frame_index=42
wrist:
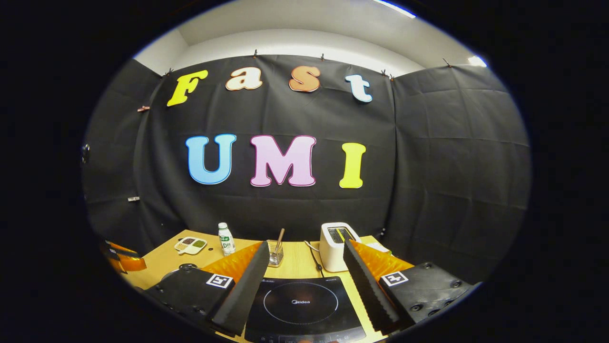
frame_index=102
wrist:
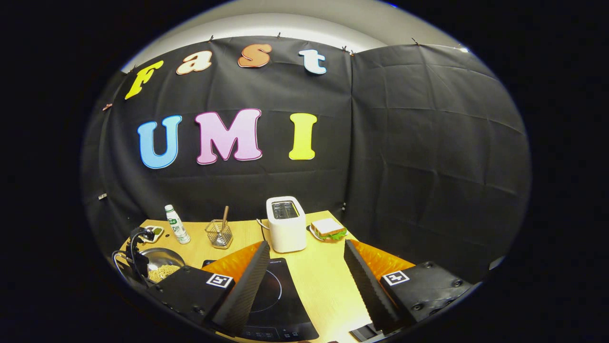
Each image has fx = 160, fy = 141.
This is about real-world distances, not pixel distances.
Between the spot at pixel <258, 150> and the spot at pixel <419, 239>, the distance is 105.8 cm.
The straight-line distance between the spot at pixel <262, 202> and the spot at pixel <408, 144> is 91.4 cm.
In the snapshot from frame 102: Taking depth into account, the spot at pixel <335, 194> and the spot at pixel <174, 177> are 104.5 cm apart.
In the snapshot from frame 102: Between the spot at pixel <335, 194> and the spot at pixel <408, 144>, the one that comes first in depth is the spot at pixel <408, 144>.
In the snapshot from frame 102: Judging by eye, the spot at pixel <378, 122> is 81.9 cm from the camera.
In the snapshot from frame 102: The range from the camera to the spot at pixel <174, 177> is 63.7 cm.
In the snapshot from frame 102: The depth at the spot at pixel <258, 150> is 79.1 cm.
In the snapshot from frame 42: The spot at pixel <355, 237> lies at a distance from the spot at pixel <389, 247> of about 70.5 cm.
